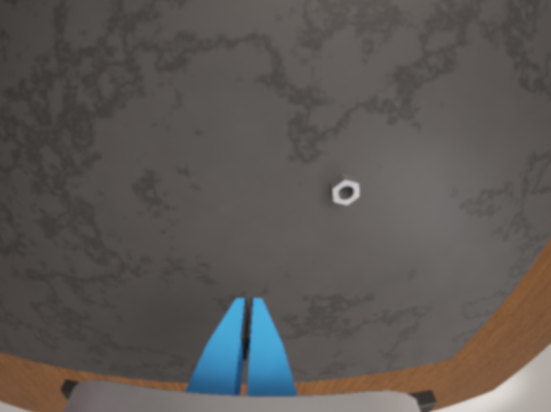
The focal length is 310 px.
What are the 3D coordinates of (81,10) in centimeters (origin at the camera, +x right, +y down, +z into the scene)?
(-9.6, -9.8, 11.3)

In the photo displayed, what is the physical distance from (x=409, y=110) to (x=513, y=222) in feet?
0.560

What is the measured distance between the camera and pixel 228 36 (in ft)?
0.438

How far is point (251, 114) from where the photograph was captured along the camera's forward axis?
159 mm

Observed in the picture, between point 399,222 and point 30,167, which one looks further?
point 399,222

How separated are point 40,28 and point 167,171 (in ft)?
0.374

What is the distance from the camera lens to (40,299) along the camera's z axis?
23.4 cm

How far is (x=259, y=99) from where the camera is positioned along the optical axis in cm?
15.4

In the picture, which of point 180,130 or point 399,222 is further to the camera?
point 399,222

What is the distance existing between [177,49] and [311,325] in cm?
25.4

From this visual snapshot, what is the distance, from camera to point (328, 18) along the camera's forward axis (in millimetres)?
132

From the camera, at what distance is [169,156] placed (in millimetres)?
168

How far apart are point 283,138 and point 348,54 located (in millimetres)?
58

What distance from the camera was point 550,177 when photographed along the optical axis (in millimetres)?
202

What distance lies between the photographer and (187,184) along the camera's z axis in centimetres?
18.0

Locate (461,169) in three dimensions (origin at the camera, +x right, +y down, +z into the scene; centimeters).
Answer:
(12.9, -2.7, 19.0)
